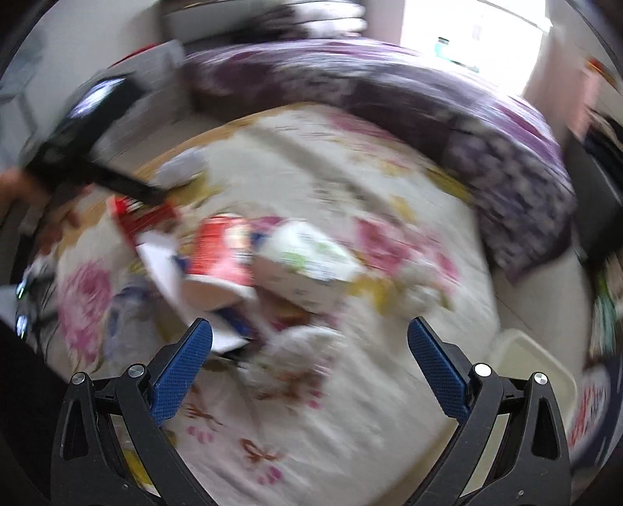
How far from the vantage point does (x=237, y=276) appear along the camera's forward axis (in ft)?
0.59

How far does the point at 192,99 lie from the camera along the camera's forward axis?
3.482ft

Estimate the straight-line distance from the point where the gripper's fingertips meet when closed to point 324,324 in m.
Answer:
0.10

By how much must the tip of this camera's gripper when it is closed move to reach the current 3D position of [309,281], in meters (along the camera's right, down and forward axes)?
(-0.003, -0.014, 0.063)

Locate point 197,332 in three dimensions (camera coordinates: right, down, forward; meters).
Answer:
(-0.051, 0.035, 0.095)

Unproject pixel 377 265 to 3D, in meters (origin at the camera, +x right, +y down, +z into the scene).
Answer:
(0.071, 0.012, 0.253)

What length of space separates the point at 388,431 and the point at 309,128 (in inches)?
17.99

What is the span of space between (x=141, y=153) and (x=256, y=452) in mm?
1286

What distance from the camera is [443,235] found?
0.28m

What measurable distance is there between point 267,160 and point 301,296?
25.0cm

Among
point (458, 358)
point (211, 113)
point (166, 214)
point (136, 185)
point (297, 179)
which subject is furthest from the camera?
point (211, 113)

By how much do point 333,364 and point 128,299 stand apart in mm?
247

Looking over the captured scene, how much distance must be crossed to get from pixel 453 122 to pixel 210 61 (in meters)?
1.01

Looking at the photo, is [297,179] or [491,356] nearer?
[491,356]

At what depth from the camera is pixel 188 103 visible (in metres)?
1.06

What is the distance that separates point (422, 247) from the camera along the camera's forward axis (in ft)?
0.88

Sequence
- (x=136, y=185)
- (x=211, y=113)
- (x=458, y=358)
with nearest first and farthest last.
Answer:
(x=458, y=358) < (x=136, y=185) < (x=211, y=113)

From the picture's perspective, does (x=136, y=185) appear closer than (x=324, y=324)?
Yes

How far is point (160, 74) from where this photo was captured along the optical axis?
81.2 centimetres

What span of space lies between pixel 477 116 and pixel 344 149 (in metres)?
0.29

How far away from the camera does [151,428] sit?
0.131ft

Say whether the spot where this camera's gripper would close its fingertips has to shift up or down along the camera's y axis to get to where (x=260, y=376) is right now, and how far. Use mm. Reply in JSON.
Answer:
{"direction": "down", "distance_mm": 60}

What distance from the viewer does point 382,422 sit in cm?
16.6

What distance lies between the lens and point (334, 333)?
175 millimetres

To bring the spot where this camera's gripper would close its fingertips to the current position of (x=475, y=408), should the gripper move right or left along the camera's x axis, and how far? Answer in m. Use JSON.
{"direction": "right", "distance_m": 0.046}

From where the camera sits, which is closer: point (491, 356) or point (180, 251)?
point (491, 356)

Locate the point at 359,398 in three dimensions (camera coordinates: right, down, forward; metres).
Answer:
(0.042, 0.126, 0.180)
